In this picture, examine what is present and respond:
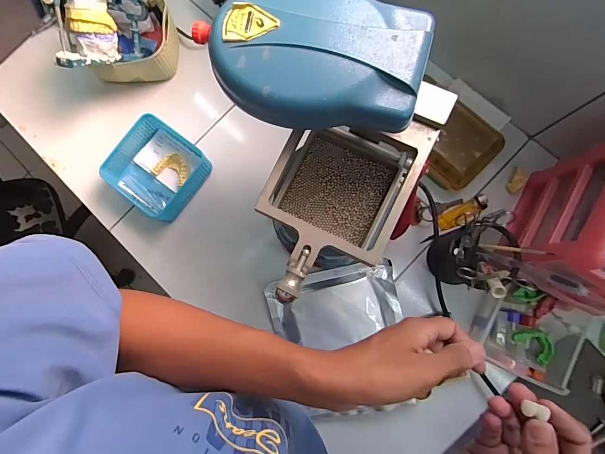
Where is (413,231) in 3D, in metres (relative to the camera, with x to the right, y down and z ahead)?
(0.175, 0.008, 0.579)

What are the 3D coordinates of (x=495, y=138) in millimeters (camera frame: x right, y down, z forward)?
(278, -130, 540)

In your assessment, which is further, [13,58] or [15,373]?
[13,58]

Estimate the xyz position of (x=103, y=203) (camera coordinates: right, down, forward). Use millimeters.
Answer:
(-351, -42, 588)

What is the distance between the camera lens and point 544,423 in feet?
0.841

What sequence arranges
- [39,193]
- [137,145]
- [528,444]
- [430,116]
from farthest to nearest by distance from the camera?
[39,193] > [137,145] > [430,116] > [528,444]

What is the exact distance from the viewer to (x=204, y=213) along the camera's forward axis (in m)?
0.599

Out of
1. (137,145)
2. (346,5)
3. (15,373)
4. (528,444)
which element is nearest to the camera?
(15,373)

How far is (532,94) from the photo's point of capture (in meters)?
0.622

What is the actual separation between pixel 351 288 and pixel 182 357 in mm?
324

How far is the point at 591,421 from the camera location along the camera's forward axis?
54.0 centimetres

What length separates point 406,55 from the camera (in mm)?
305

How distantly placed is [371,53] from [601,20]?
0.435 meters

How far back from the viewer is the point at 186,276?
592mm

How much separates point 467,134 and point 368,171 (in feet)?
0.730

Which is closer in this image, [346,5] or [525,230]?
[346,5]

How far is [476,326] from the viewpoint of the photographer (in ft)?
1.801

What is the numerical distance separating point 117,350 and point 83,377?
5.4 centimetres

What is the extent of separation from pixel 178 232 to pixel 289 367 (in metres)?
0.396

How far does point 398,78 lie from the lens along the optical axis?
0.304 metres

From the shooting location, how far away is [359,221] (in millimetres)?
419

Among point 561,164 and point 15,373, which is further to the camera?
point 561,164

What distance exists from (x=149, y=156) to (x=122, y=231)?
0.139 m
